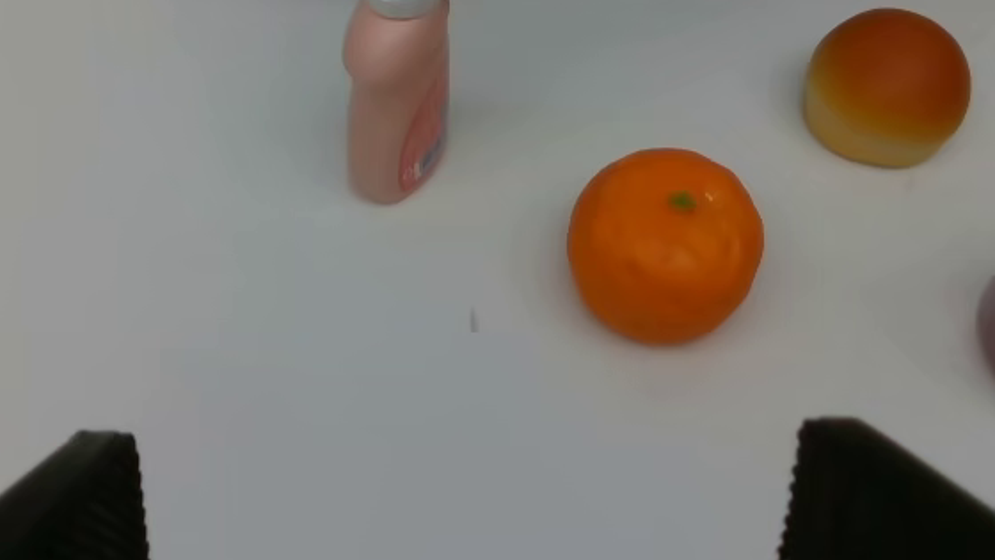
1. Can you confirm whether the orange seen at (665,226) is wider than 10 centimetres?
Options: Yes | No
No
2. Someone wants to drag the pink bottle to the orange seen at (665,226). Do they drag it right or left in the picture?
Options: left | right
right
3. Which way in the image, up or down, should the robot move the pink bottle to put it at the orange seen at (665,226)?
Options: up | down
down
